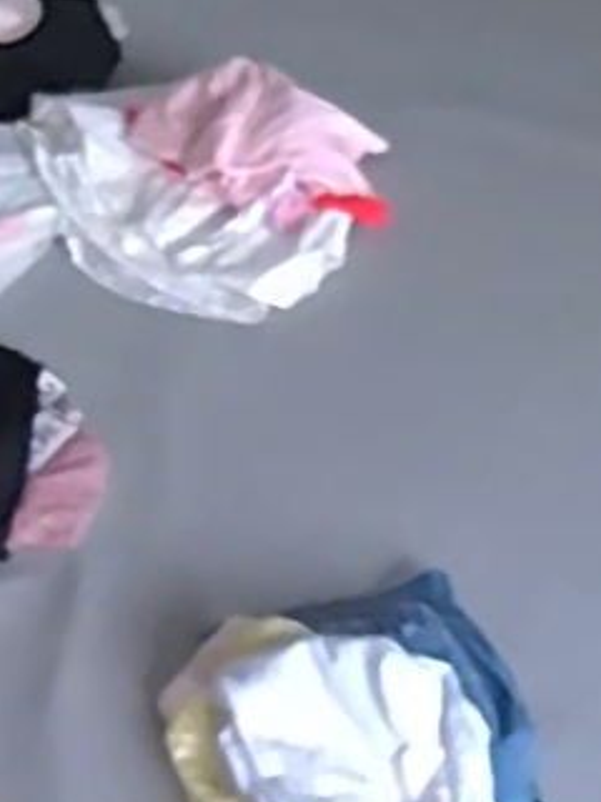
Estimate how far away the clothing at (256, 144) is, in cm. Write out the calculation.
Opposite edges: (153, 88), (384, 224)
Physical size ≈ 31.6 cm
Apparent size = √((384 - 153)² + (224 - 88)²) = 268 px
Focal length ≈ 1410 px
Depth = focal length × physical size / apparent size = 1410 × 31.6 / 268 = 166.3 cm
